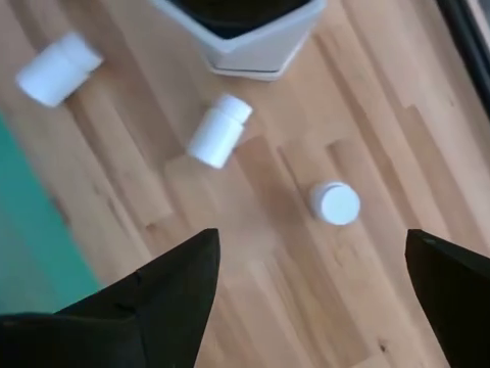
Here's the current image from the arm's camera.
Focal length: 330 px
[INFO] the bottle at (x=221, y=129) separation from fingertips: 0.238 m
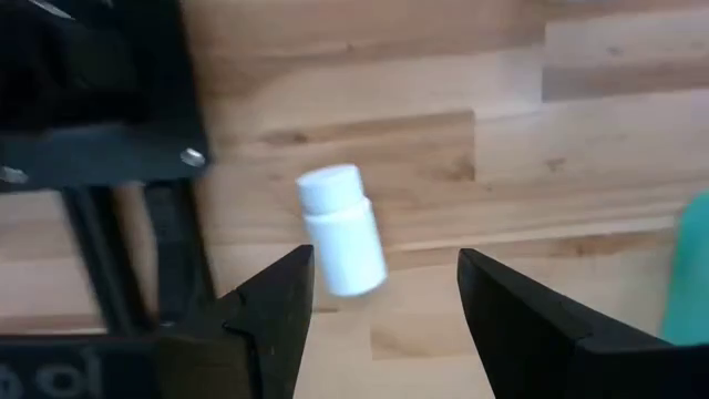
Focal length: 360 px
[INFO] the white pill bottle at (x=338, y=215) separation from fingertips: 0.095 m
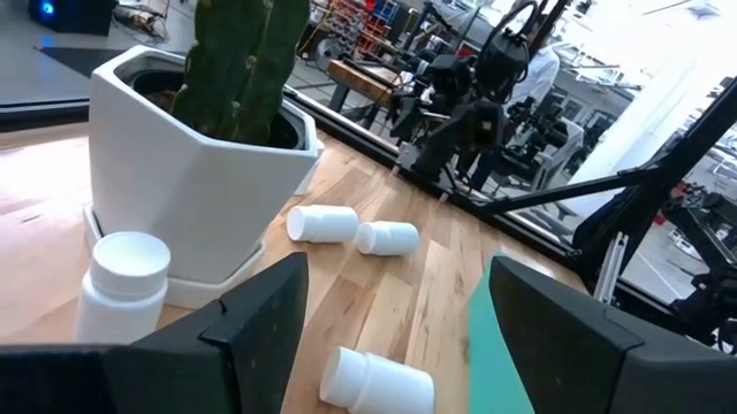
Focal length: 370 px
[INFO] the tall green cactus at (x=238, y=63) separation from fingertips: 0.165 m
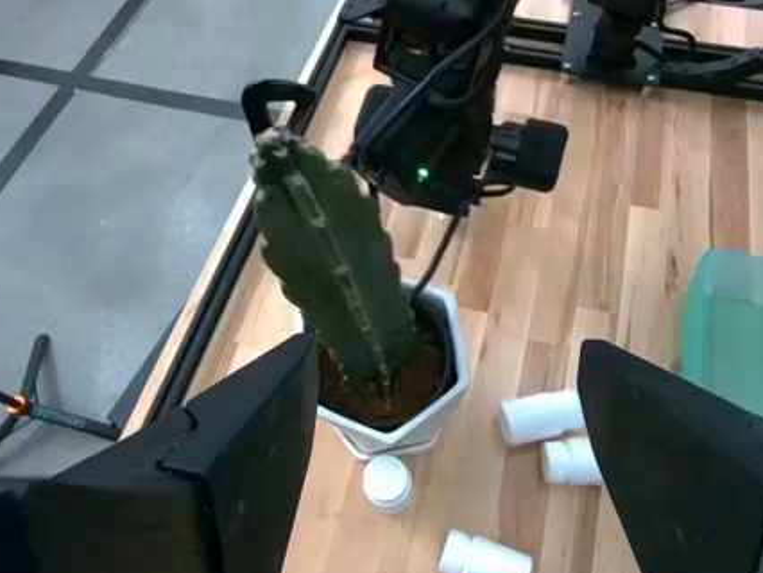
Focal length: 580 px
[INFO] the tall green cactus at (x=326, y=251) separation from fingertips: 0.200 m
